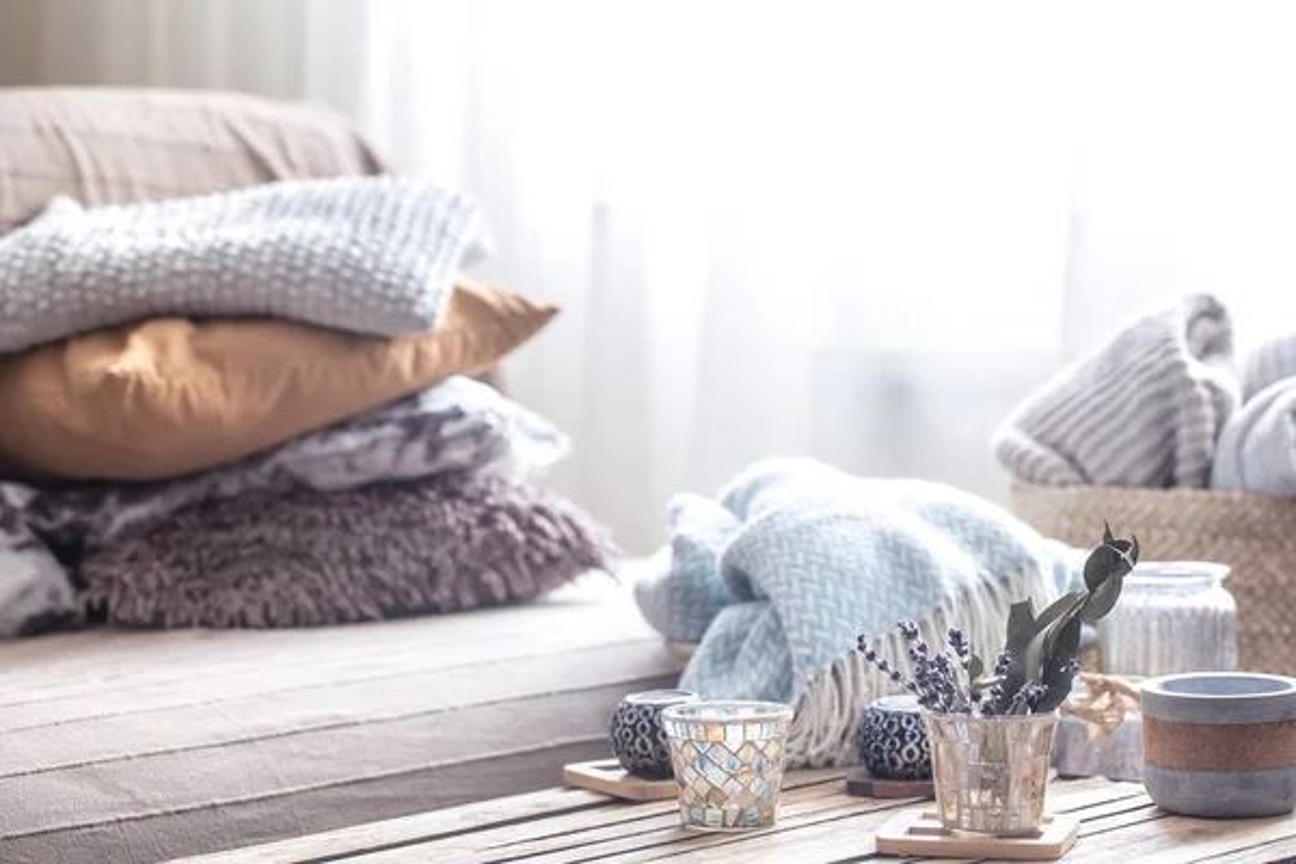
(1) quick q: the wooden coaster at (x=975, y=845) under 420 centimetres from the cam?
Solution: yes
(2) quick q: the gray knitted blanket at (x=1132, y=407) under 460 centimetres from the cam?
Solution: yes
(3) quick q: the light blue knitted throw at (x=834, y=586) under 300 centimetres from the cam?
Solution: yes
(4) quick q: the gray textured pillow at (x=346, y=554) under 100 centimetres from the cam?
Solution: no
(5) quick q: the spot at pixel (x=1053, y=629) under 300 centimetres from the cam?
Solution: yes
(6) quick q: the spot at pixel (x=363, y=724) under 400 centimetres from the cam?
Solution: yes
